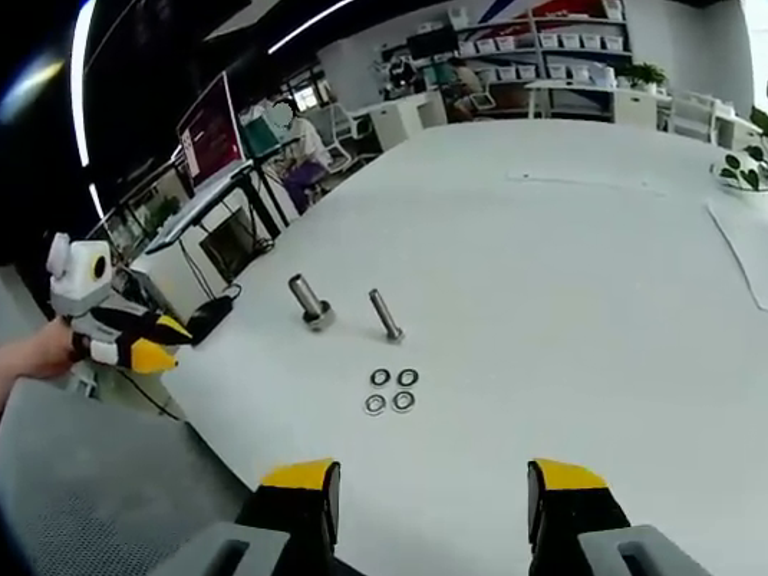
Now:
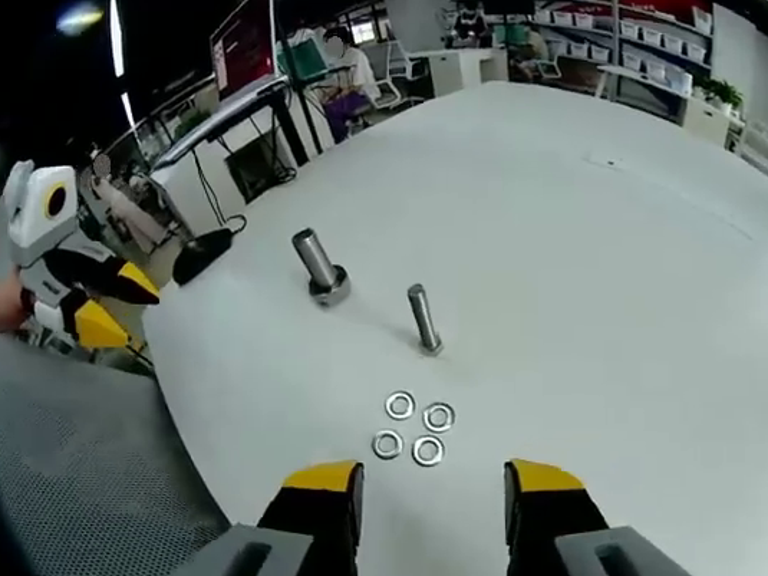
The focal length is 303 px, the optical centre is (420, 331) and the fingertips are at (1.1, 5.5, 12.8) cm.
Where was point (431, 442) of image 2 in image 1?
[405, 396]
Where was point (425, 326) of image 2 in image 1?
[388, 322]
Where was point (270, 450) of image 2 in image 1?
[291, 436]
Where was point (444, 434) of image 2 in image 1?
[414, 388]
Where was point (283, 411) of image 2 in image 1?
[297, 406]
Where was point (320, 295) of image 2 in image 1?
[312, 322]
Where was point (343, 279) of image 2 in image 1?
[328, 309]
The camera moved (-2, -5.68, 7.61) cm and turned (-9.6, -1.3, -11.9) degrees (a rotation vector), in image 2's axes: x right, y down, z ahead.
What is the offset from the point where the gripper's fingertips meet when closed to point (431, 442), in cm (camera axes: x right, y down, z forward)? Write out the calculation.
Match in image 1: (405, 396)
Lens distortion: small
Without the rotation = (405, 396) rotated by (9.6, 1.3, 11.9) degrees = (404, 341)
Parallax in y = 341 - 442 = -101 px
Pixels from centre = 341 - 331 = 10 px
Depth = (focal length × move down - pixels from centre × move ahead) / parallax = (303 × (-5.68) - 10 × 7.61) / (-101) = (-1721.04 - 76.1) / (-101) = -1797.14 / (-101) = 17.8 cm
Right of the camera ≈ 0.7 cm
Down from the camera ≈ 6.8 cm
Offset = (right, down, depth) - fingertips = (0.7, 6.8, 17.8) - (1.1, 5.5, 12.8) = (-0.4, 1.3, 5.0) cm
Between the fingers? no
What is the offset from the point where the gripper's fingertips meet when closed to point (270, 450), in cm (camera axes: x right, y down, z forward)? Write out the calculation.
Match in image 1: (291, 436)
Lens distortion: too large to triangulate
Estimated depth ≈ 18.1 cm
Right of the camera ≈ -10.5 cm
Down from the camera ≈ 8.3 cm
Offset = (right, down, depth) - fingertips = (-10.5, 8.3, 18.1) - (1.1, 5.5, 12.8) = (-11.6, 2.8, 5.3) cm
Between the fingers? no
